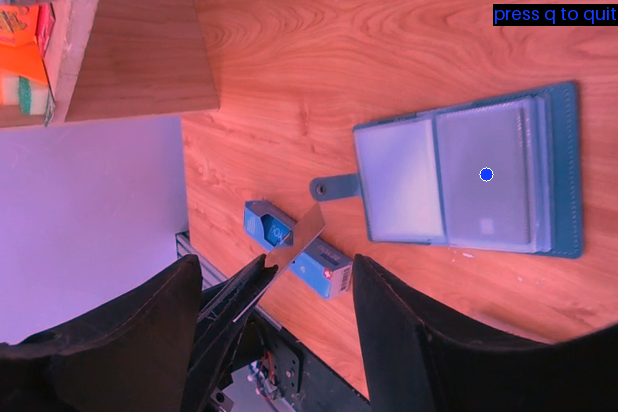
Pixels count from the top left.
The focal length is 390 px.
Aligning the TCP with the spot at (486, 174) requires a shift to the right.
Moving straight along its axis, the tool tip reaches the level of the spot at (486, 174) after 10 centimetres.
